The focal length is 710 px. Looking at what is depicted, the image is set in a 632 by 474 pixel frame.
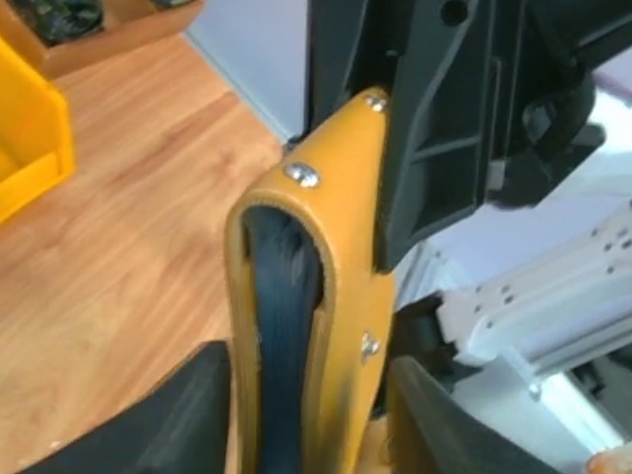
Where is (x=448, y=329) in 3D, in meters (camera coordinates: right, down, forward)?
(0.118, 0.083, 0.630)

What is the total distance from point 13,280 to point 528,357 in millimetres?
735

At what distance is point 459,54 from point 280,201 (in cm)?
10.6

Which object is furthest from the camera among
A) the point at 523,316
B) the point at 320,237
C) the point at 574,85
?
the point at 523,316

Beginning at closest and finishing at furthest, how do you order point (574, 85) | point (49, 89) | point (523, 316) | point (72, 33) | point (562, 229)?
point (574, 85)
point (49, 89)
point (523, 316)
point (72, 33)
point (562, 229)

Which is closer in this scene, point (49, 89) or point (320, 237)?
point (320, 237)

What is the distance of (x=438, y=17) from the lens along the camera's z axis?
0.656ft

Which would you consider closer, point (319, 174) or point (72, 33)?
point (319, 174)

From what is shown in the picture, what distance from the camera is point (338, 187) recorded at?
15.0 cm

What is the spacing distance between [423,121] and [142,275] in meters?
0.47

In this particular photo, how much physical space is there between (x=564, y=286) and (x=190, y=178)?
1.246ft

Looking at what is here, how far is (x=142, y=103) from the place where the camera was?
741 millimetres

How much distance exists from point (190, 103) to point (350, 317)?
67.8 cm

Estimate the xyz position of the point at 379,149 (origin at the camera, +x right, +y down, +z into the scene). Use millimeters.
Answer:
(16, -22, 179)

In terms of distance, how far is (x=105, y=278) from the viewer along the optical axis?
59.8cm

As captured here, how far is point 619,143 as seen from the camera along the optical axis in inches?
15.22

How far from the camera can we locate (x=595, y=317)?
0.95 metres

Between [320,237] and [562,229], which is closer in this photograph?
[320,237]

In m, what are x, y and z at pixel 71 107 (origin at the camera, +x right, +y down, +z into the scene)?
(-0.233, -0.122, 0.670)

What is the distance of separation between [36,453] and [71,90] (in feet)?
1.16

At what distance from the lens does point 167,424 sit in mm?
97

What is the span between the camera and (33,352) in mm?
520

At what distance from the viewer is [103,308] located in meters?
0.58
